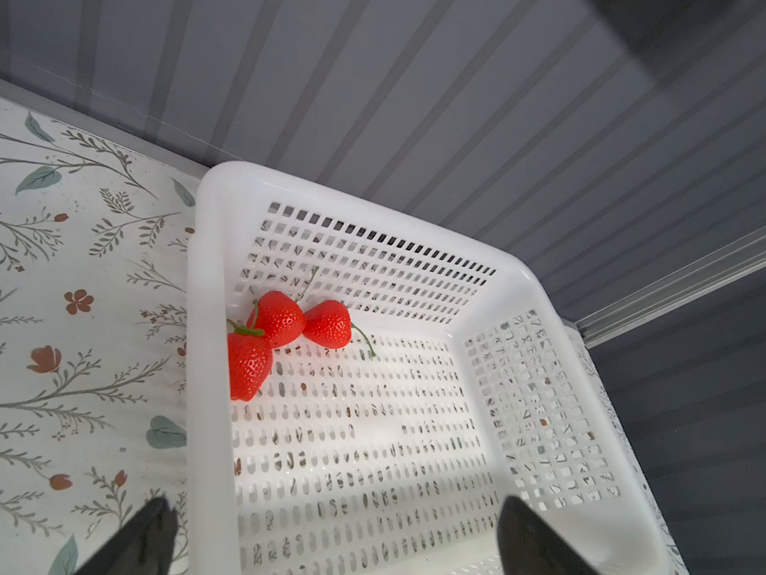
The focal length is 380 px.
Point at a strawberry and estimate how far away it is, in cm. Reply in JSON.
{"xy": [278, 316], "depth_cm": 27.3}
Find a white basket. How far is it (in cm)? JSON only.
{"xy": [354, 477], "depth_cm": 28.9}
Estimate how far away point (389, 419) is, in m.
0.33
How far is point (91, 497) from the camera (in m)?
0.20
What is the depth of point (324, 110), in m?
0.36
